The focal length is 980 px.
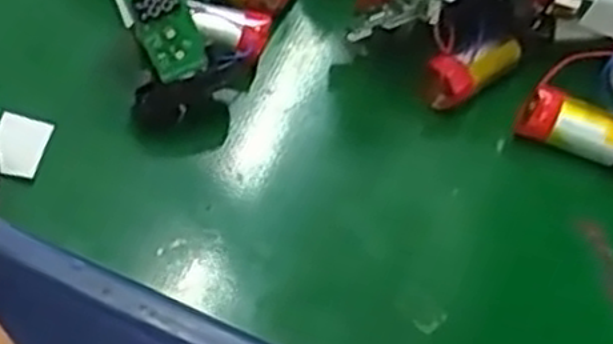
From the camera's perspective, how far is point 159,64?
271mm

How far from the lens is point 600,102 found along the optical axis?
30.1 centimetres

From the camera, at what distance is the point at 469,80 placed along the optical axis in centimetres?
30.1

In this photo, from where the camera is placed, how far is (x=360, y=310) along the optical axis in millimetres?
274

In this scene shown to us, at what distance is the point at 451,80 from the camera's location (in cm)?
30.1

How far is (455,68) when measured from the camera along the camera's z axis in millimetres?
299

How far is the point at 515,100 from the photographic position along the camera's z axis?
0.331m
